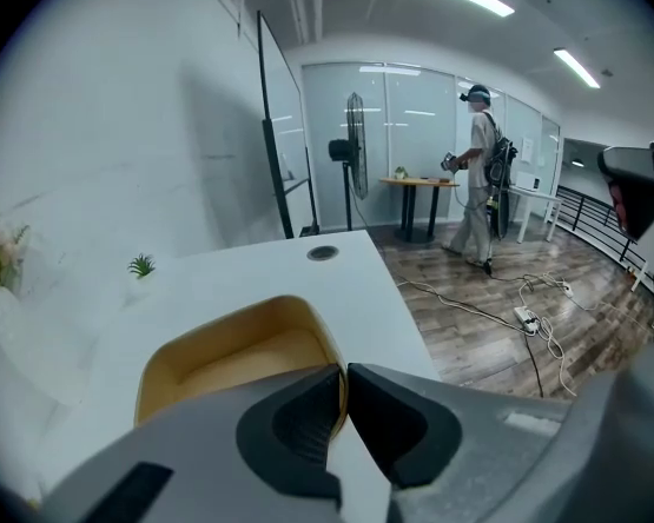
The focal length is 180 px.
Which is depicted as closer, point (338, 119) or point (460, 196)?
point (338, 119)

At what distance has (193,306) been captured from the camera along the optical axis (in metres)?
0.27

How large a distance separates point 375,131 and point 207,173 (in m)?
2.37

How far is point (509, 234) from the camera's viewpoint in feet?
6.85

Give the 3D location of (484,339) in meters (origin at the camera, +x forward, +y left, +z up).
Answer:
(0.802, -0.980, -0.483)

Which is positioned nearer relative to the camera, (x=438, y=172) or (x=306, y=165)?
(x=306, y=165)

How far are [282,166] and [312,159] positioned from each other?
190.0 cm

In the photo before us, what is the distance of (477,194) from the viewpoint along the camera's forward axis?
1225 millimetres

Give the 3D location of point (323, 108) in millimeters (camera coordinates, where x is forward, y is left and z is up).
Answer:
(2025, 91, 2063)

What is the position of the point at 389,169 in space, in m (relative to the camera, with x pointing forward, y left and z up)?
(2.402, -0.899, 1.392)

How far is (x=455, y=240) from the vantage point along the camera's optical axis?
1.68 meters

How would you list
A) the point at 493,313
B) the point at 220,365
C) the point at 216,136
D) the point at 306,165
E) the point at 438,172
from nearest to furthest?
the point at 220,365 < the point at 216,136 < the point at 493,313 < the point at 306,165 < the point at 438,172

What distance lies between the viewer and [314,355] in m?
0.14

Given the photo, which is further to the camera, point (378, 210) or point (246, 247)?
point (378, 210)

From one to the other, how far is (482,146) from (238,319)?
191.2 cm

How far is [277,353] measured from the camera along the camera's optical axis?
141 millimetres

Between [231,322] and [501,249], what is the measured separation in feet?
9.34

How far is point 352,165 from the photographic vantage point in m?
1.27

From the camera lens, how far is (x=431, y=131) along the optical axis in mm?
2075

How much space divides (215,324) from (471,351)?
1.22m

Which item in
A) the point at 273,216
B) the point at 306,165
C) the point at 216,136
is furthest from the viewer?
the point at 306,165

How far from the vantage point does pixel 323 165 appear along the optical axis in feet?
7.90

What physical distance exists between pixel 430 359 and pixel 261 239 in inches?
49.49
